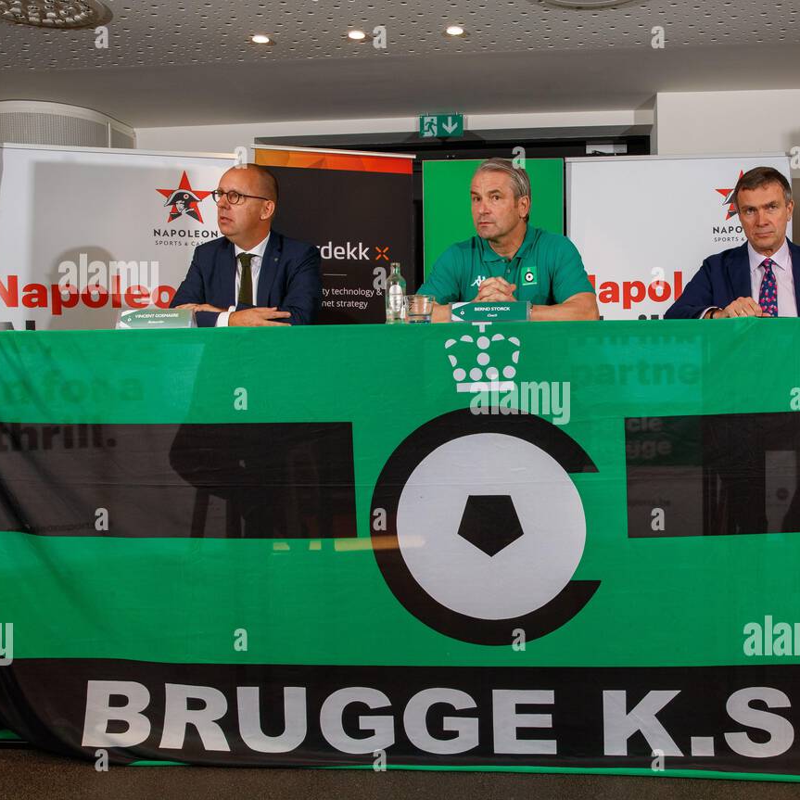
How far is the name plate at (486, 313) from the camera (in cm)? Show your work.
Edge pixels: (451, 312), (529, 312)
Physical span ≈ 18.5 cm
Span in the image = 529 - 451 = 78 px
Focal length ≈ 830 px
Depth = focal length * physical span / span in the image = 830 * 18.5 / 78 = 196.9 cm
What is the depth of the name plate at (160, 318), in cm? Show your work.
Edge pixels: (117, 318), (194, 318)
Physical span ≈ 18.9 cm
Span in the image = 194 - 117 = 77 px
Depth = focal length * physical span / span in the image = 830 * 18.9 / 77 = 203.7 cm
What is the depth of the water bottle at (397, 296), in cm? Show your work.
Edge pixels: (396, 262), (396, 323)
Physical span ≈ 16.7 cm
Span in the image = 323 - 262 = 61 px
Depth = focal length * physical span / span in the image = 830 * 16.7 / 61 = 227.2 cm
